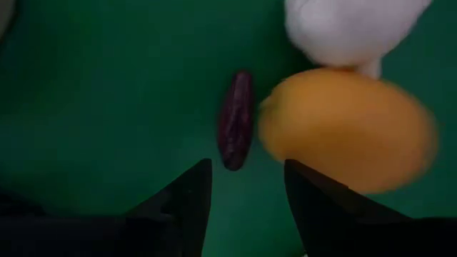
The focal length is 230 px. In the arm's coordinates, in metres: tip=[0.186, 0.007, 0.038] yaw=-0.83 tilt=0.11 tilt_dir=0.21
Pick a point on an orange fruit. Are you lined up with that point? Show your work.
Orange fruit: pixel (345, 128)
Spot straight below the gripper: (245, 153)
Offset right in the image: about 0.042 m
Offset up in the image: about 0.021 m
Image right, in the arm's axes = (cos(yaw), sin(yaw)) = (cos(-0.83), sin(-0.83)) = (0.675, -0.738)
Image up, in the arm's axes = (-sin(yaw), cos(yaw)) = (0.738, 0.675)
Move = offset right * image right + offset up * image up = 0.042 * (0.675, -0.738) + 0.021 * (0.738, 0.675) = (0.044, -0.017) m
Target = tip + move = (0.186, 0.007) + (0.044, -0.017) = (0.230, -0.010) m
Distance to move = sqrt(0.044^2 + (-0.017)^2) = 0.047 m
Lined up (within 0.02 m)? 0.047 >= 0.02, so no
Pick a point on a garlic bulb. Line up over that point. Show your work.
Garlic bulb: pixel (350, 28)
Spot straight below the gripper: (245, 153)
Offset right in the image: about 0.040 m
Offset up in the image: about 0.063 m
Image right, in the arm's axes = (cos(yaw), sin(yaw)) = (cos(-0.83), sin(-0.83)) = (0.675, -0.738)
Image up, in the arm's axes = (-sin(yaw), cos(yaw)) = (0.738, 0.675)
Move = offset right * image right + offset up * image up = 0.040 * (0.675, -0.738) + 0.063 * (0.738, 0.675) = (0.073, 0.013) m
Target = tip + move = (0.186, 0.007) + (0.073, 0.013) = (0.259, 0.020) m
Distance to move = sqrt(0.073^2 + 0.013^2) = 0.074 m
Already lined up (within 0.02 m)? 0.074 >= 0.02, so no
